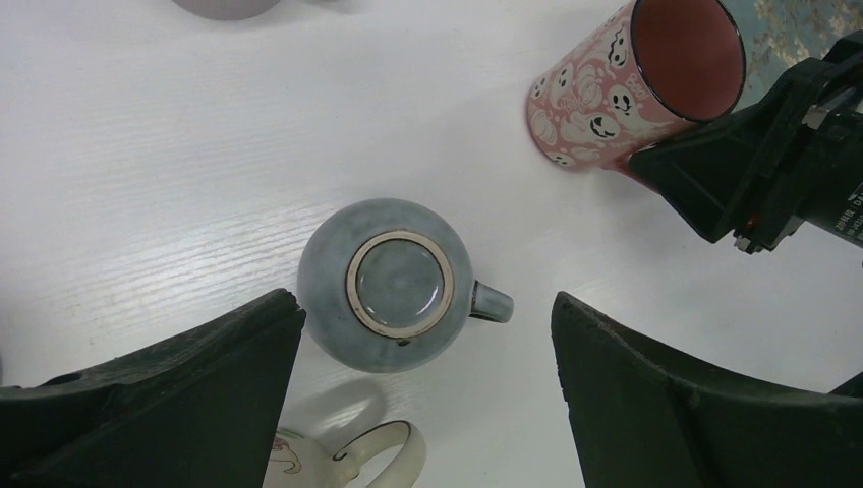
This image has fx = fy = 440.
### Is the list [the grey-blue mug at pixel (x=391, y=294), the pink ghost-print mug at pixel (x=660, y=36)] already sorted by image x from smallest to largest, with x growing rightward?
yes

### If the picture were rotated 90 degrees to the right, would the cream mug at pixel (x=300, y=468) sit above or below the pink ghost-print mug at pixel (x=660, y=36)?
above

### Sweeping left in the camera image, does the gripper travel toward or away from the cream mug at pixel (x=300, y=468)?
toward

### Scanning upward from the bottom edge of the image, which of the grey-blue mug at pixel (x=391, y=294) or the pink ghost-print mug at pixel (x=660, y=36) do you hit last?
the pink ghost-print mug

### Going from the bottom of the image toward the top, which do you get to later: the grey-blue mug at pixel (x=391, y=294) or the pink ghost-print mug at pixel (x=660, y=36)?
the pink ghost-print mug

